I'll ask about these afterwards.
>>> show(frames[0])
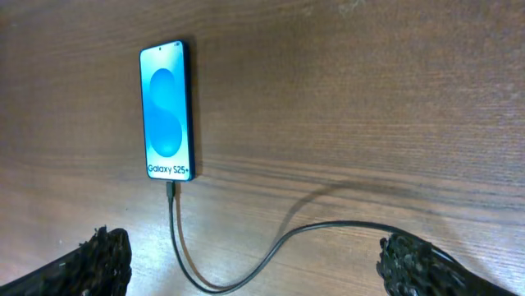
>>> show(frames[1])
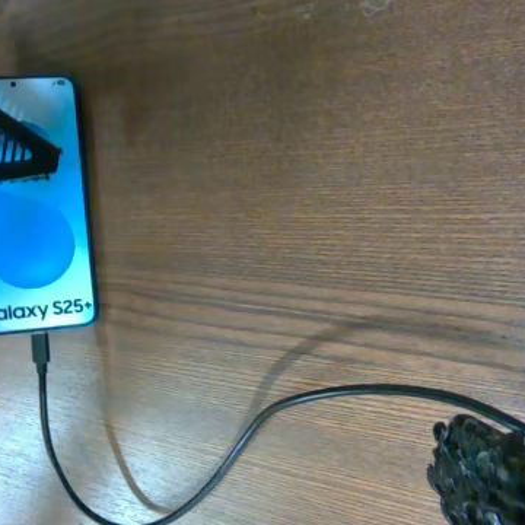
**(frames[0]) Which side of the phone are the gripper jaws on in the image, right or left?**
Right.

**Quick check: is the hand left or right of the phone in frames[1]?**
Right.

